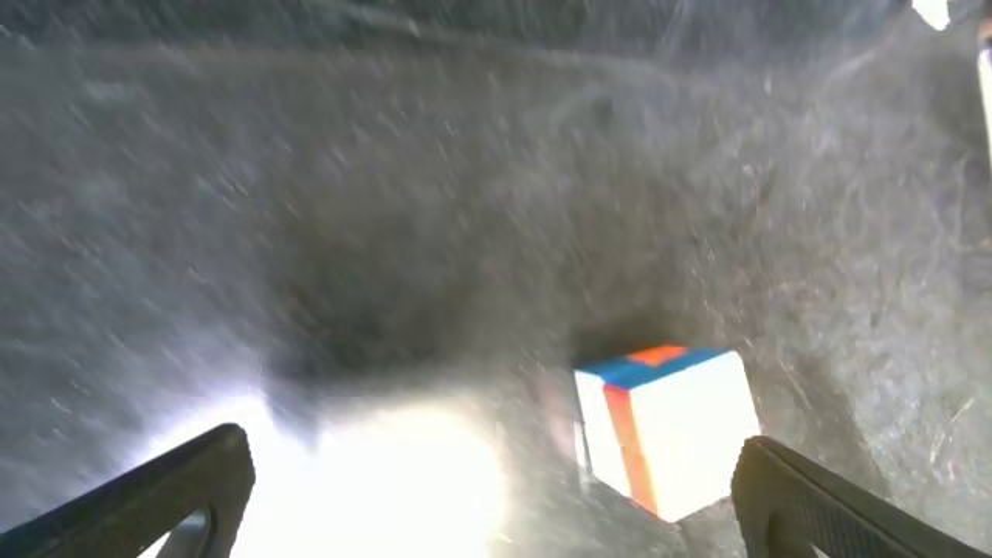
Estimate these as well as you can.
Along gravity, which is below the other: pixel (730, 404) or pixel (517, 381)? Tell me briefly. The one that's lower is pixel (517, 381).
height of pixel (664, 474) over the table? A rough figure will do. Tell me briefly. Pixel (664, 474) is 5 cm above the table.
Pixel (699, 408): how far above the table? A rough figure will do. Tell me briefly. Measured up from the table, pixel (699, 408) is at 5 cm.
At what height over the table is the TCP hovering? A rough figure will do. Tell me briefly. To bring its tips level with the table, the hand must descend 12 cm.
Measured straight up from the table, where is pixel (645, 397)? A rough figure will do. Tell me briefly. Pixel (645, 397) is 5 cm above the table.
